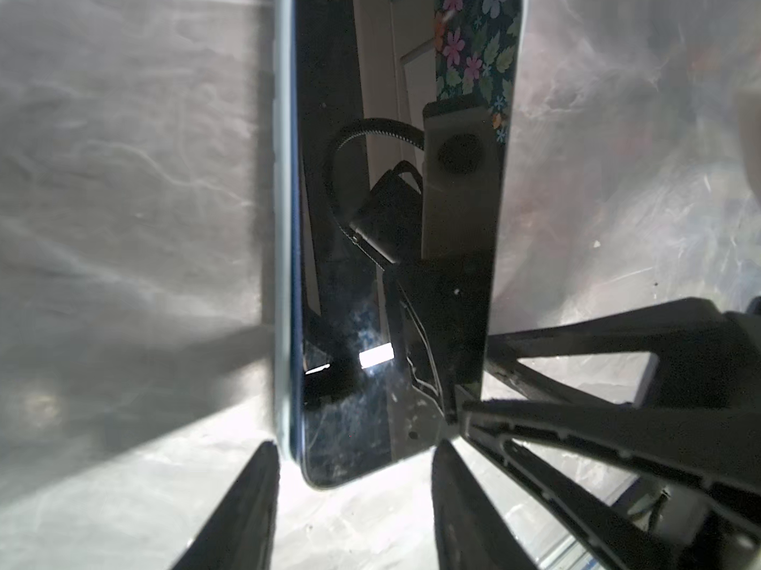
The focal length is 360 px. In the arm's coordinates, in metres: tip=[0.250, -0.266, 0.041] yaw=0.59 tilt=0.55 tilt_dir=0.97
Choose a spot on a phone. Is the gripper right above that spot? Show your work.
Phone: at (401, 9)
Going straight down, the gripper lands at: (309, 398)
Gap right in the picture: about 0.032 m
Gap up in the picture: about 0.111 m
Picture right, in the arm's axes = (cos(yaw), sin(yaw)) = (cos(0.59), sin(0.59)) = (0.831, 0.556)
Picture up, in the arm's axes = (-sin(yaw), cos(yaw)) = (-0.556, 0.831)
Move = gap right * picture right + gap up * picture up = 0.032 * (0.831, 0.556) + 0.111 * (-0.556, 0.831) = (-0.035, 0.110) m
Target = tip + move = (0.250, -0.266) + (-0.035, 0.110) = (0.215, -0.156) m
Length of the move = sqrt((-0.035)^2 + 0.110^2) = 0.115 m
Lined up (within 0.02 m)? 0.115 >= 0.02, so no
